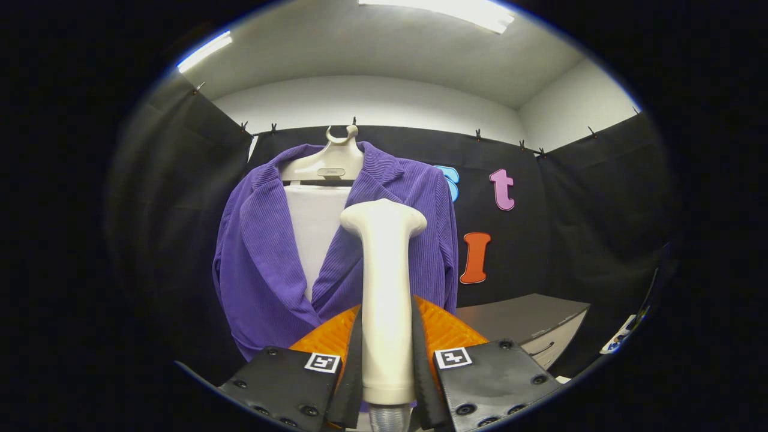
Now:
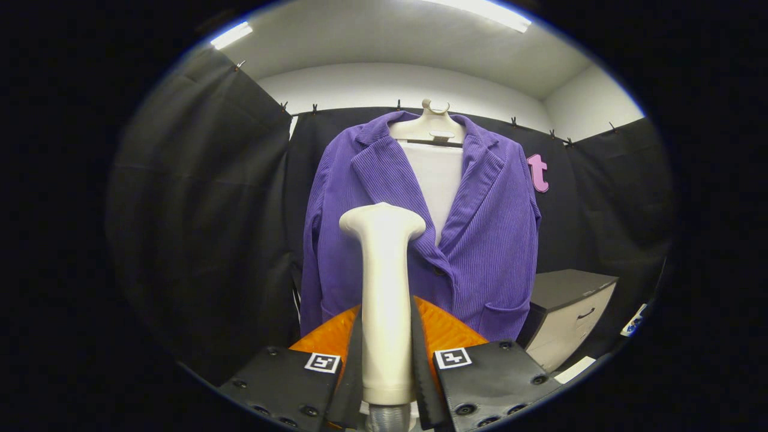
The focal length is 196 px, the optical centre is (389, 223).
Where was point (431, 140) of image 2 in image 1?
[323, 180]
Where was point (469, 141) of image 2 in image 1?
[360, 179]
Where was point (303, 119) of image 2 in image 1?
[262, 140]
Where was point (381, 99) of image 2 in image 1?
[340, 116]
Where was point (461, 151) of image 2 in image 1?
[348, 192]
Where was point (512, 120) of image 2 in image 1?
[476, 132]
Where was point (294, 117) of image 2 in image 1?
[255, 137]
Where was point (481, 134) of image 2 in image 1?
[381, 167]
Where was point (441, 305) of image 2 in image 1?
hidden
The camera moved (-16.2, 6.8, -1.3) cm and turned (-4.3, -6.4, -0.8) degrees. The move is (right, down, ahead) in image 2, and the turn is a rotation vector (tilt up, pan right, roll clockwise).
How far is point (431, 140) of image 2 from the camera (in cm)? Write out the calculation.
Match in image 1: (323, 180)
Lens distortion: too large to triangulate
Depth ≈ 34.3 cm
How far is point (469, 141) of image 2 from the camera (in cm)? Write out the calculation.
Match in image 1: (360, 179)
Lens distortion: too large to triangulate
Depth ≈ 31.7 cm
